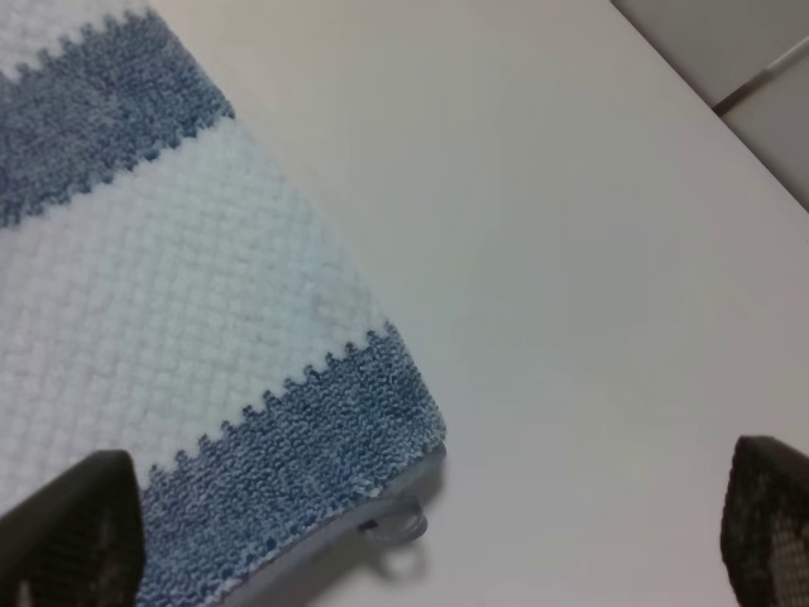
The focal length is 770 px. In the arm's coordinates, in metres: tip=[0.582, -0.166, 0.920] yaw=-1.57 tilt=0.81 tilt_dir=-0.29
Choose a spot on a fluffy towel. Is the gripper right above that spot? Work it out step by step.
Fluffy towel: at (190, 328)
Where the gripper would land: (271, 553)
Offset right in the image ≈ -0.031 m
Offset up in the image ≈ 0.071 m
Image right, in the arm's axes = (cos(yaw), sin(yaw)) = (cos(-1.57), sin(-1.57)) = (0.001, -1.000)
Image up, in the arm's axes = (-sin(yaw), cos(yaw)) = (1.000, 0.001)
Move = offset right × image right + offset up × image up = -0.031 × (0.001, -1.000) + 0.071 × (1.000, 0.001) = (0.071, 0.031) m
Target = tip + move = (0.582, -0.166) + (0.071, 0.031) = (0.653, -0.135) m
Length of the move = √(0.071² + 0.031²) = 0.077 m
Lined up (within 0.02 m)? 0.077 ≥ 0.02, so no
